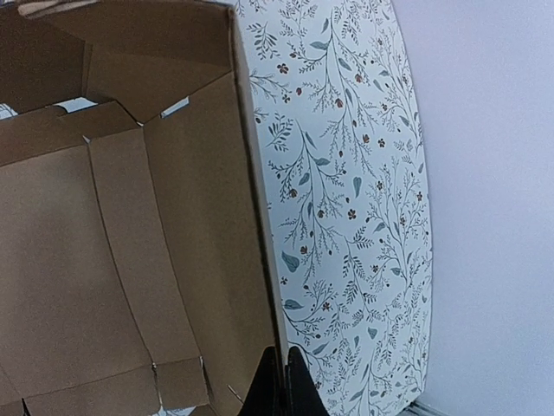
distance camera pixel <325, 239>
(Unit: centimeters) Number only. 41.4
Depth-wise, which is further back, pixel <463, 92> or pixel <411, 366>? pixel <411, 366>
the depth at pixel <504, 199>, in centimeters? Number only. 41.6
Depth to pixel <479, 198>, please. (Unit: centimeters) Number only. 46.2
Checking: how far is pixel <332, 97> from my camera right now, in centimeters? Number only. 42.4
